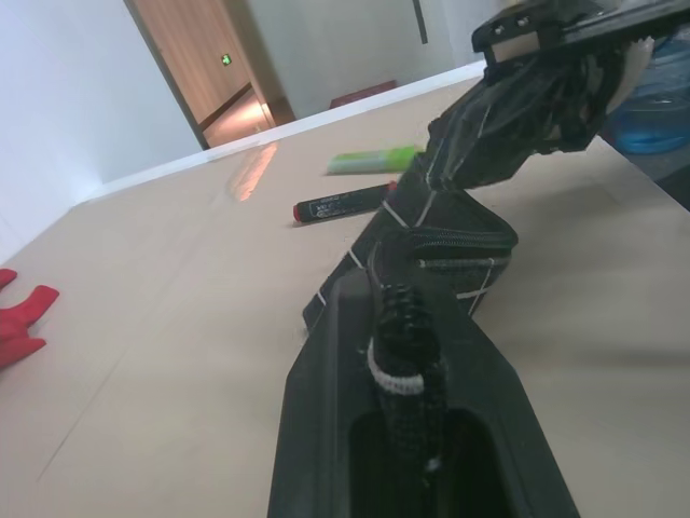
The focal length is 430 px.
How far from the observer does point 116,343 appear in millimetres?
351

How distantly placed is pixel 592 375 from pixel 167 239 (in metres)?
0.46

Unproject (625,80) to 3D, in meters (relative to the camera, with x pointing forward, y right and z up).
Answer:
(0.164, 0.110, 0.069)

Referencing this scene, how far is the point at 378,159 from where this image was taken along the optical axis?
0.43m

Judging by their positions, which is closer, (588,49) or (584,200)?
(588,49)

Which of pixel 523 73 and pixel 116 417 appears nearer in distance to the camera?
pixel 523 73

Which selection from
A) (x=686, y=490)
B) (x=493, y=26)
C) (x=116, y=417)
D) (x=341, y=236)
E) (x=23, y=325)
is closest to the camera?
(x=686, y=490)

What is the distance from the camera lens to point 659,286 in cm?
20.1

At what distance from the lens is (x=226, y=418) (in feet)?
0.78

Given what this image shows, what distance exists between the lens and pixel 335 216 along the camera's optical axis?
0.39m

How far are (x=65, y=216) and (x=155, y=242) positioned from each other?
431 mm

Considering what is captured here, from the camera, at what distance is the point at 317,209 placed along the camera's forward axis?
0.39 meters

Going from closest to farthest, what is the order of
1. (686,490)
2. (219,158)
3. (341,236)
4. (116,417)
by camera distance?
(686,490)
(116,417)
(341,236)
(219,158)

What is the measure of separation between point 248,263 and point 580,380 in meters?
0.28

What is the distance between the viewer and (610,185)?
0.28 m

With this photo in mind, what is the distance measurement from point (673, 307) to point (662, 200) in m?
0.09

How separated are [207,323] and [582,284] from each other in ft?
0.84

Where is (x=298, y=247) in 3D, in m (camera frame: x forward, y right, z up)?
(0.368, -0.042, 0.008)

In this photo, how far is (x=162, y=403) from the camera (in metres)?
0.27

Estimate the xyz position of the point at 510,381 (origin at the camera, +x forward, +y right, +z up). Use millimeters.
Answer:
(64, 25, -19)

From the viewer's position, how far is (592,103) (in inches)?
6.54

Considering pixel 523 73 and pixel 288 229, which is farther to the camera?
pixel 288 229

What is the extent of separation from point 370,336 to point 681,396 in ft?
0.52
